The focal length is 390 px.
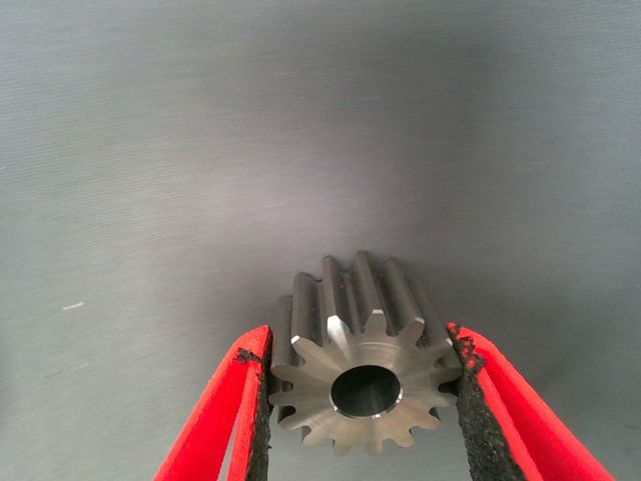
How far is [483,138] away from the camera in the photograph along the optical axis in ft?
0.289

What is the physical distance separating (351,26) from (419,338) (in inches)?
2.60

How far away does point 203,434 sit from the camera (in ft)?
0.214

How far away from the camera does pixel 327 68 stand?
0.080 metres

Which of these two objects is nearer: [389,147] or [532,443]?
[532,443]

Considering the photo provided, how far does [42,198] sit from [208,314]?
0.047 m

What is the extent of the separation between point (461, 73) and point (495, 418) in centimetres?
6.9

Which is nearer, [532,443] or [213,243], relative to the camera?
[532,443]

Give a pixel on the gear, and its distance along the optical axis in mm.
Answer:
[366, 385], 89 mm

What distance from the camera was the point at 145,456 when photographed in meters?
0.121

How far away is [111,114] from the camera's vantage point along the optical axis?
0.263 ft

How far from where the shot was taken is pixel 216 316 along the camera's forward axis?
0.334 feet

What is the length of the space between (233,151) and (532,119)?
6.8 centimetres

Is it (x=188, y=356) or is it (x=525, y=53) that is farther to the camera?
(x=188, y=356)

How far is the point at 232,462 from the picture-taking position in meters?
0.062

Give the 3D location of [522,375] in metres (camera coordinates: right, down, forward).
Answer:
(0.060, 0.043, 0.118)

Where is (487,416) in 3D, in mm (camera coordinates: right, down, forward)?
(30, 34, 71)

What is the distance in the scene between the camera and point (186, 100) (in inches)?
3.16
